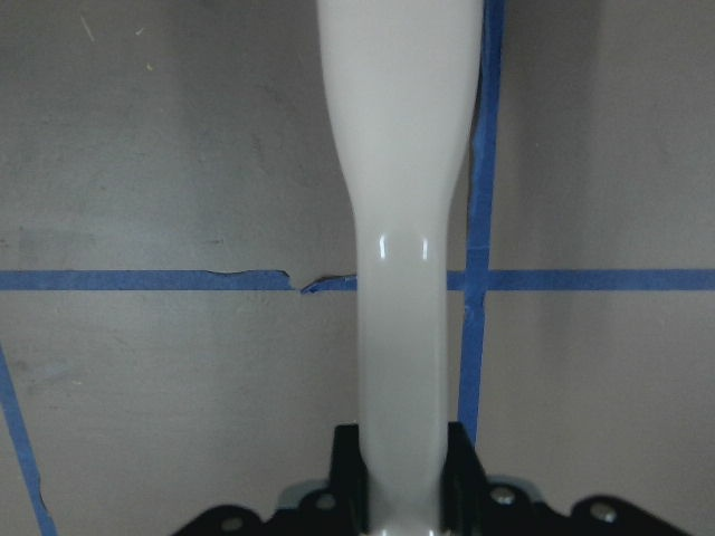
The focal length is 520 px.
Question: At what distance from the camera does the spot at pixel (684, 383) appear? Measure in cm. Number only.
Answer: 24

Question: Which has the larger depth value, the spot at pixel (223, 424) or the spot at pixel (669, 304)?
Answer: spot at pixel (223, 424)

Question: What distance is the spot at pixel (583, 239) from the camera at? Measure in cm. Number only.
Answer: 22

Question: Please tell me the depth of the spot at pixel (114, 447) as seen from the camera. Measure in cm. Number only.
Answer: 28

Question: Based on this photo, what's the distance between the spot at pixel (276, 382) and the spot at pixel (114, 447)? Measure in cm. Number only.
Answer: 10

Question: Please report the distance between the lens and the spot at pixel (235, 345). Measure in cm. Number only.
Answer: 25

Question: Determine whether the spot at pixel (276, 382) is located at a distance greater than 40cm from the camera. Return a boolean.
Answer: False

